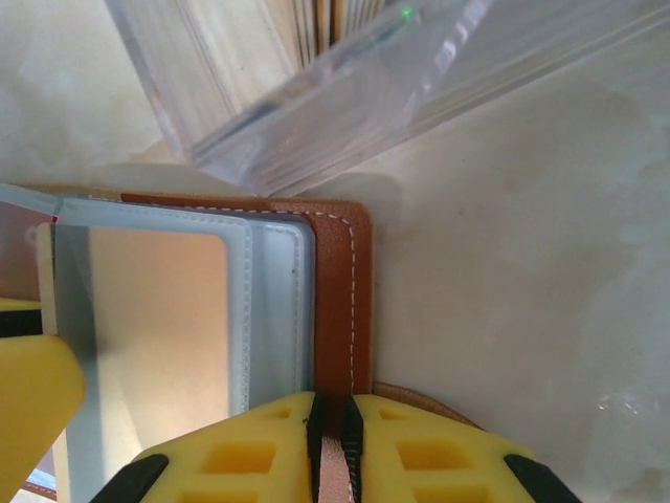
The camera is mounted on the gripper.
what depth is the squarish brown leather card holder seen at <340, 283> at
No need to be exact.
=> 3 inches
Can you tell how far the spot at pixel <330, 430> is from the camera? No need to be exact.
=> 4 inches
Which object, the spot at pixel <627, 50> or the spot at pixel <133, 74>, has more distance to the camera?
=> The spot at pixel <133, 74>
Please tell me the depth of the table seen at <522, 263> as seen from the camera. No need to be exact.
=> 3 inches
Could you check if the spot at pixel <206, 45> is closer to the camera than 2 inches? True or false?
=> False
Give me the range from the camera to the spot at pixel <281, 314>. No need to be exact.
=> 3 inches
